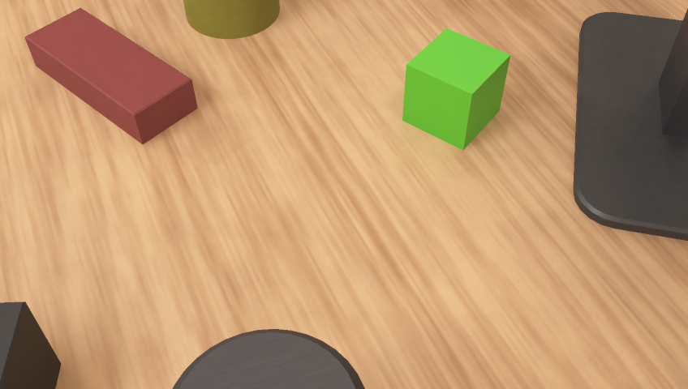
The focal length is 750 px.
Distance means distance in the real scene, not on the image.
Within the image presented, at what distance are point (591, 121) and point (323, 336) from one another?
0.240 m

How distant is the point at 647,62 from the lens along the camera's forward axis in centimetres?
54.8

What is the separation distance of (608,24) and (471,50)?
15.1 cm

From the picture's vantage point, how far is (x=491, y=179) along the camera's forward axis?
0.485 m

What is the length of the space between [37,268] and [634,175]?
0.368m

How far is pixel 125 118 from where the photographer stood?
1.645 feet

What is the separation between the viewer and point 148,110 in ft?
1.625

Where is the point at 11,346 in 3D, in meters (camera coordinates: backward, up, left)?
(-0.338, -0.068, 0.149)

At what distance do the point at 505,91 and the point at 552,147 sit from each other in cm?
6.1

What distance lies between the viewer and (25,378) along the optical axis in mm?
351

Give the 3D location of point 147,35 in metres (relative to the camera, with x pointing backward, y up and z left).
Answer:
(-0.591, 0.125, 0.155)

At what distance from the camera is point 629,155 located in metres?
0.485

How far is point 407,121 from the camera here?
520 mm

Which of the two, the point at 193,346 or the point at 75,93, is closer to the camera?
the point at 193,346

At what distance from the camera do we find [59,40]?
1.771ft

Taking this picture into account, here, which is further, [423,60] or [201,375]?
[423,60]

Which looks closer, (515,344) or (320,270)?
(515,344)
